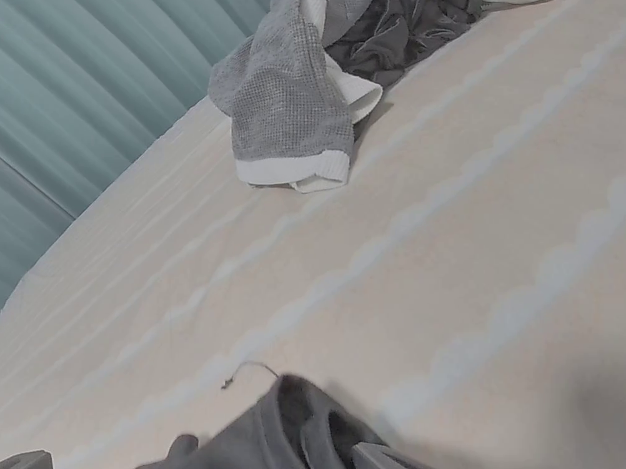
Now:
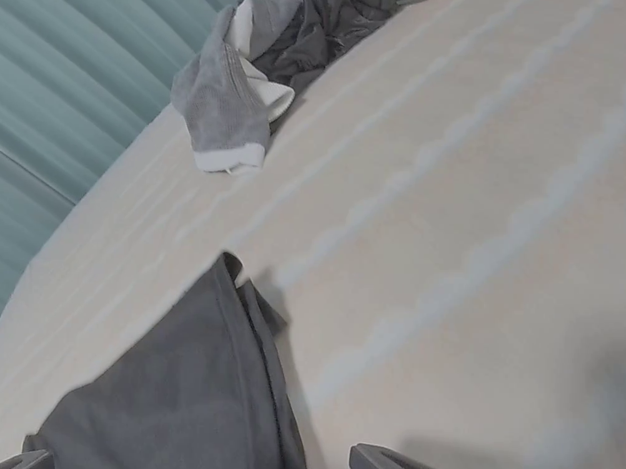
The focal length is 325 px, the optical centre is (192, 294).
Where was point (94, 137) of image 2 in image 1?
[99, 149]
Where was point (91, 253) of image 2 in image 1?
[92, 277]
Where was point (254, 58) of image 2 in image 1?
[327, 45]
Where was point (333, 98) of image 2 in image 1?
[436, 104]
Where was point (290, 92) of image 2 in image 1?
[377, 89]
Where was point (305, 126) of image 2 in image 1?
[405, 134]
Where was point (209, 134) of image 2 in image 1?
[267, 135]
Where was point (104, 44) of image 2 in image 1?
[117, 50]
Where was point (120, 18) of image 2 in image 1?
[135, 25]
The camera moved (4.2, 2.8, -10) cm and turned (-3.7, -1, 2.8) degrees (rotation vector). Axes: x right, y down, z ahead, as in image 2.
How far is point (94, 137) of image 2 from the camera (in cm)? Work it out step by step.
Match in image 1: (99, 149)
Lens distortion: too large to triangulate
Depth ≈ 148.4 cm
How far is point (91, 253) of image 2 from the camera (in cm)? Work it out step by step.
Match in image 1: (92, 277)
Lens distortion: small
Corrected for the turn = (92, 277) rotated by (3.7, 1, -2.8) degrees = (96, 261)
Disparity in y = 261 - 253 = 8 px, too small to triangulate
Depth ≈ 61.6 cm
